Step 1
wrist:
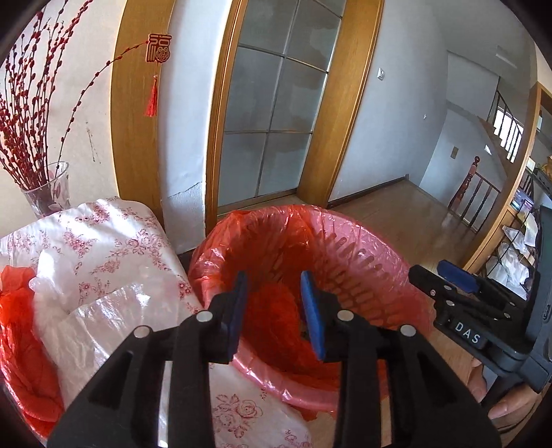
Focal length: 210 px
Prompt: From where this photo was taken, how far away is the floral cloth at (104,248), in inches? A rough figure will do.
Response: 8 in

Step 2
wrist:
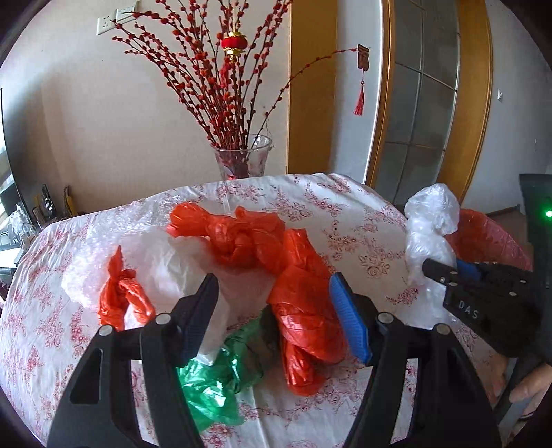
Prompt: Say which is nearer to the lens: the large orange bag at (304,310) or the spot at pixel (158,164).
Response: the large orange bag at (304,310)

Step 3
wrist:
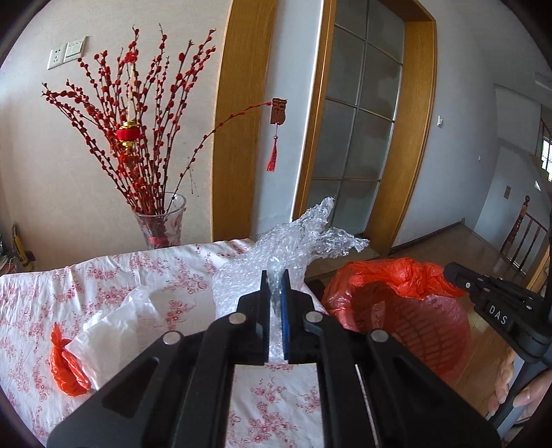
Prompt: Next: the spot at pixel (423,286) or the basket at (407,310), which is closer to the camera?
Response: the spot at pixel (423,286)

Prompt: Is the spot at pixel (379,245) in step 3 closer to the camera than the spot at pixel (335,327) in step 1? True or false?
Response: false

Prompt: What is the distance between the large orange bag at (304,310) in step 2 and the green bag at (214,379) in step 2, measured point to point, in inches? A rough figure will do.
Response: 3 in

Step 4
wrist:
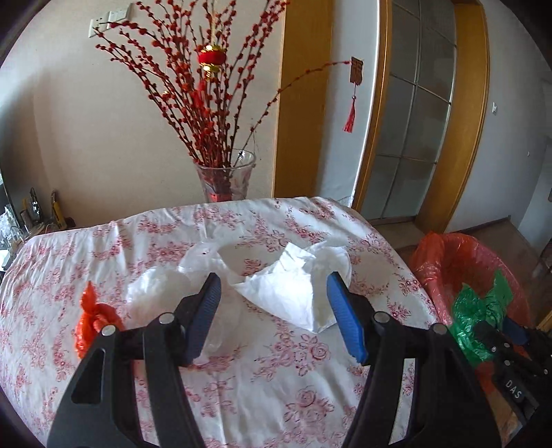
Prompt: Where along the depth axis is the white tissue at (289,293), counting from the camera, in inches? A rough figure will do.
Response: 7 in

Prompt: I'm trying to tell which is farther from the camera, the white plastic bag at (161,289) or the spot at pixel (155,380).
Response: the white plastic bag at (161,289)

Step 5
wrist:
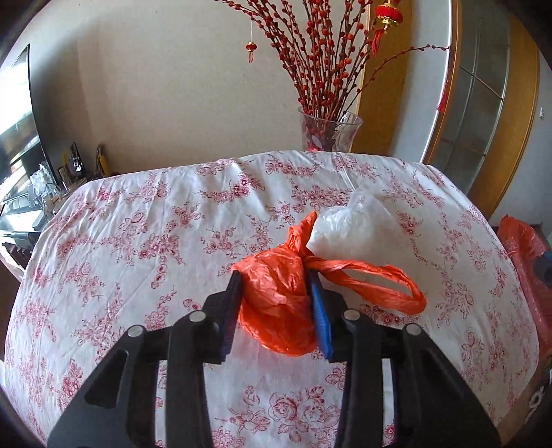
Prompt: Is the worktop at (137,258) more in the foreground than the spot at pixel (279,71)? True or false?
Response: true

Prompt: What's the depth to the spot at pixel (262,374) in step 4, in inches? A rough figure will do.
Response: 6 in

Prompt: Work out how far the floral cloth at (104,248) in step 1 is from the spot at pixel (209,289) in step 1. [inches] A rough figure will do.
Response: 6 in

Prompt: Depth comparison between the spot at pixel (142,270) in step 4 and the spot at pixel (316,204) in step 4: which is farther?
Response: the spot at pixel (316,204) in step 4

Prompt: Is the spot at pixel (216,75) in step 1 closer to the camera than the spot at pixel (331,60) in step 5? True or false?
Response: false

